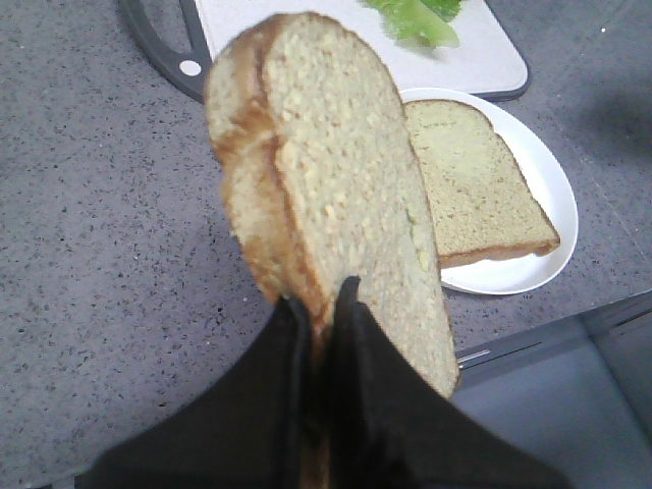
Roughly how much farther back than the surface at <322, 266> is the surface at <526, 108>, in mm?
348 mm
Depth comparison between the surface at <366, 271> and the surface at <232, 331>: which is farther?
the surface at <232, 331>
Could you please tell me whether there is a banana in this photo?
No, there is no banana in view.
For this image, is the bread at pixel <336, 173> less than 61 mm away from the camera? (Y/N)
N
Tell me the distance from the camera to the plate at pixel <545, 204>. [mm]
399 mm
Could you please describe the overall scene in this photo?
A dark gripper is at the bottom of the view, in front of a speckled grey countertop, with a slice of bread close to the camera. Behind it, another slice rests on a round white plate. At the top there is a white board with a dark edge and some green leafy food on it.
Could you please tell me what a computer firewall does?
A firewall monitors network traffic and blocks connections that its security rules don't allow.
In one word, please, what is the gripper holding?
Bread
